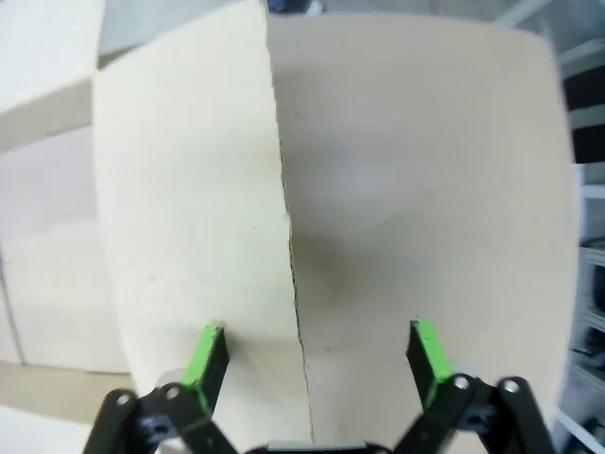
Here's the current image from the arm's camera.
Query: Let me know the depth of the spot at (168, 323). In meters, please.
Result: 0.173 m
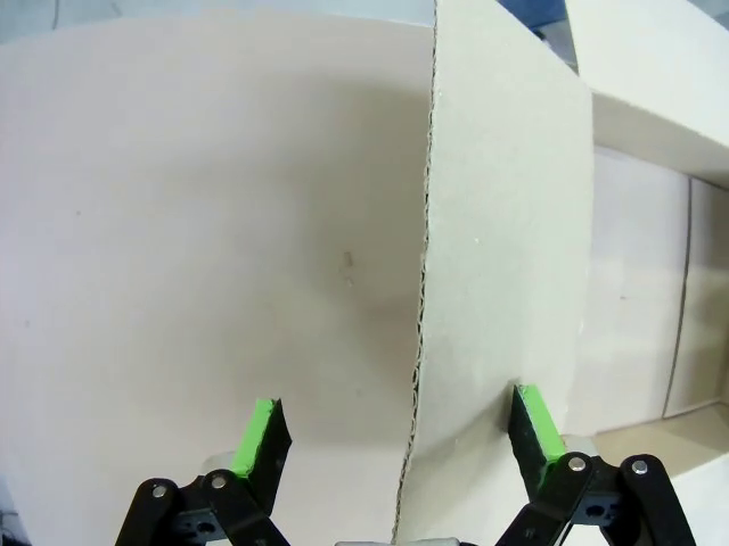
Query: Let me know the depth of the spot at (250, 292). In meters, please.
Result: 0.267 m
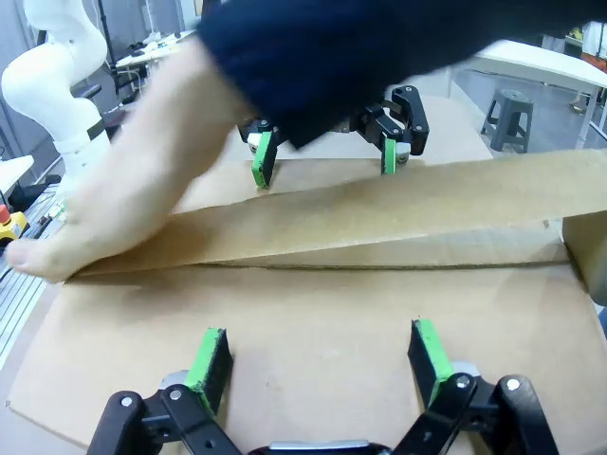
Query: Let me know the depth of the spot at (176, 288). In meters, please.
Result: 0.200 m
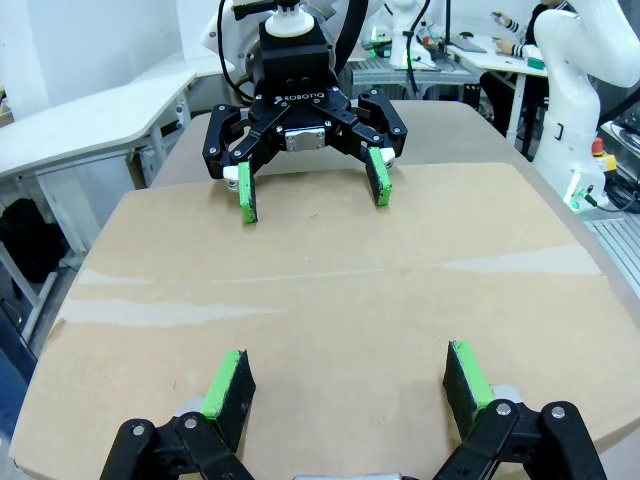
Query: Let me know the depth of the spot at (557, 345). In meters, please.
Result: 0.144 m
